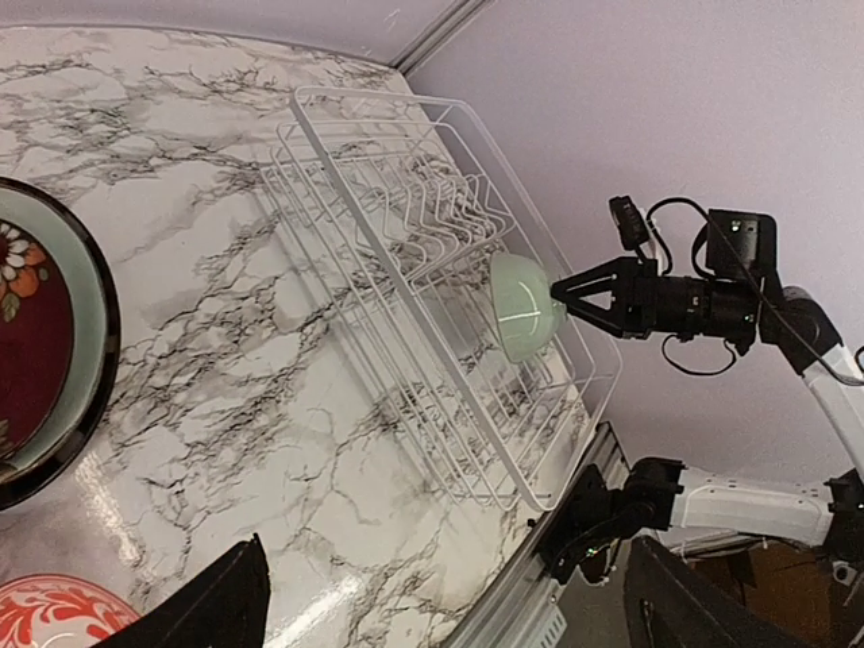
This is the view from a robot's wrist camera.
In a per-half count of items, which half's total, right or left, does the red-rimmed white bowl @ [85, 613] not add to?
right
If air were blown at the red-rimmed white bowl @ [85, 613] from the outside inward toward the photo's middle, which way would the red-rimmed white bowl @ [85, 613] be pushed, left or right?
right
